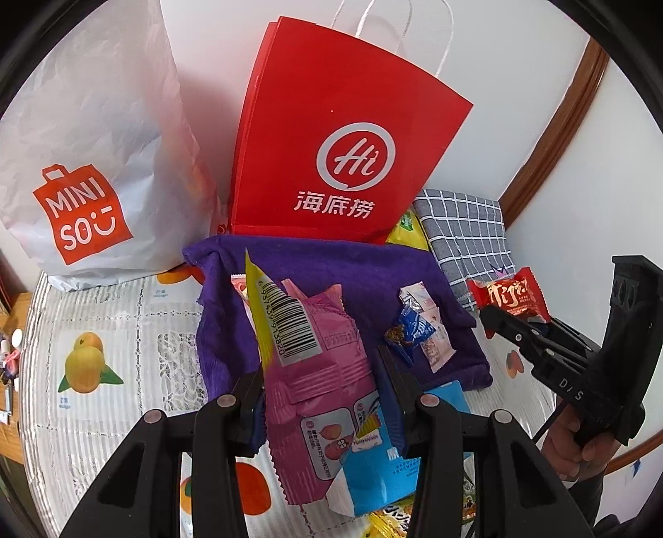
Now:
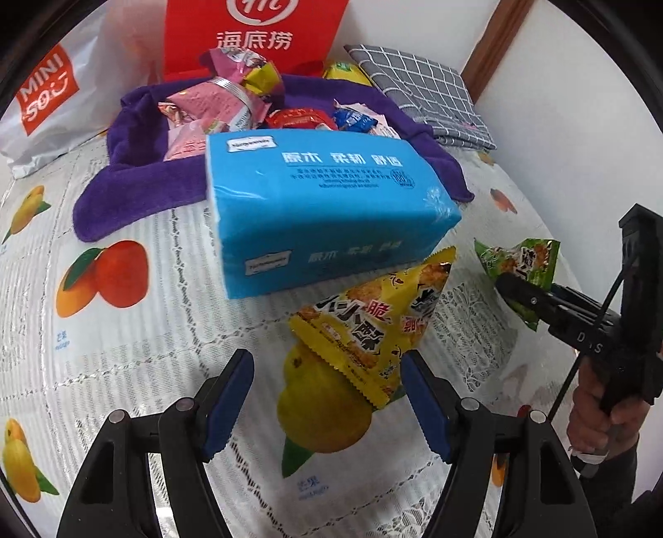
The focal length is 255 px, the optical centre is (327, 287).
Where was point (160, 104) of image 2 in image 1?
[232, 278]
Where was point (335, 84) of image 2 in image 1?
[399, 253]
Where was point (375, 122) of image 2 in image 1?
[434, 328]
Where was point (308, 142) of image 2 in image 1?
hidden
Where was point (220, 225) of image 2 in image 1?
[354, 511]
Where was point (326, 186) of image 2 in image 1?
[409, 474]
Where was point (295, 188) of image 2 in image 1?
[393, 481]
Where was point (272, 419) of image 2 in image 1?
out of view
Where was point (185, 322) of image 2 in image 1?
[302, 523]
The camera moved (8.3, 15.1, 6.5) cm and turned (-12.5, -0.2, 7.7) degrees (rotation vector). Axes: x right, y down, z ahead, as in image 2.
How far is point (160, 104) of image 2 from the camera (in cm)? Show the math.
In image 1: (232, 278)
Lens distortion: too large to triangulate
Depth by eye: about 18.2 cm
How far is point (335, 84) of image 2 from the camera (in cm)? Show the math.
In image 1: (399, 253)
Lens distortion: too large to triangulate
Depth by eye: about 28.4 cm
